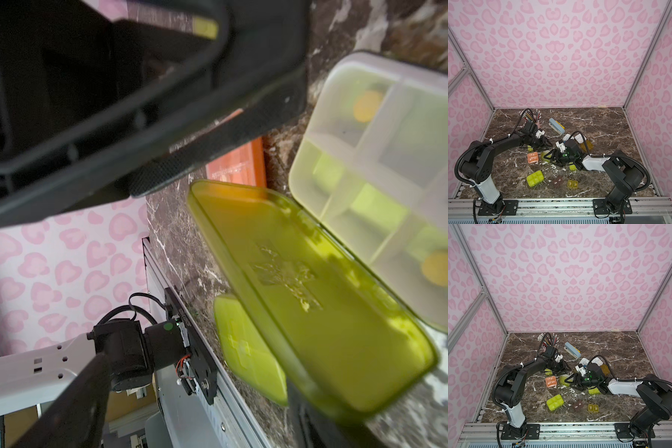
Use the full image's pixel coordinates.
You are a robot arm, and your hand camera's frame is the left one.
Distance from the end of the fingers to the open lime-lidded pillbox located at column 421, row 185, please. [centimetres] Round it. Answer in JSON.
Answer: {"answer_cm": 10}
